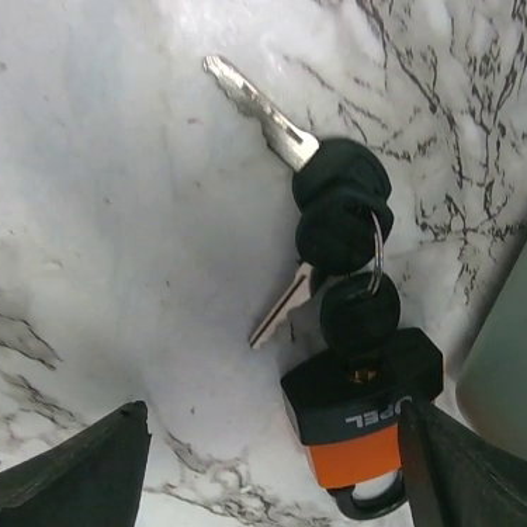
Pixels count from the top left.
How far does the black key at pixel (357, 319) sit to either side of the jaws? Answer in meters. Just the number. Positive means left. -> -0.022
